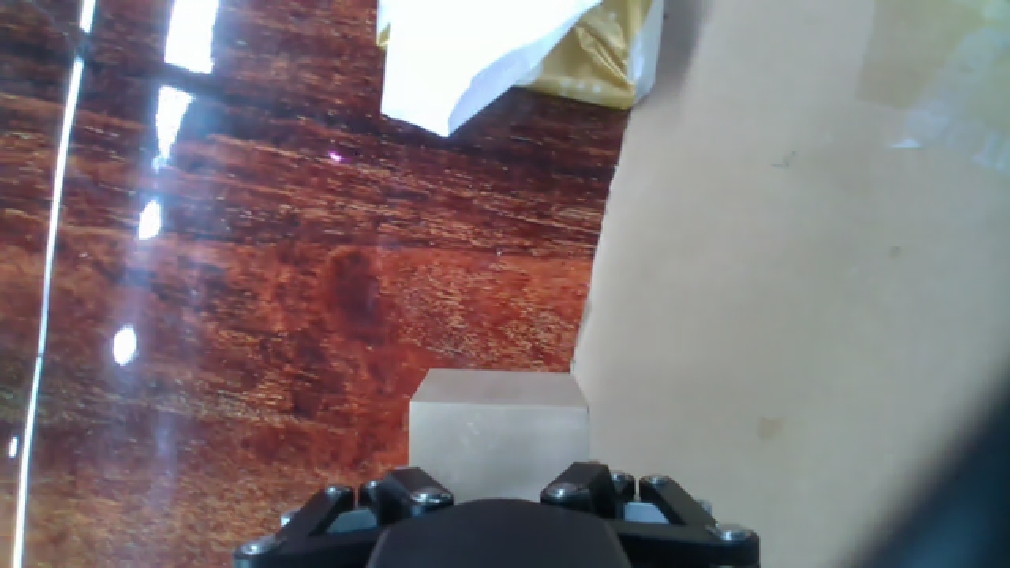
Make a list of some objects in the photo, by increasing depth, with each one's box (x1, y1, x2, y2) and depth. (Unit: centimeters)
crumpled paper with tape: [377, 0, 664, 136]; 34.4 cm
beige cardboard sheet: [574, 0, 1010, 568]; 36.8 cm

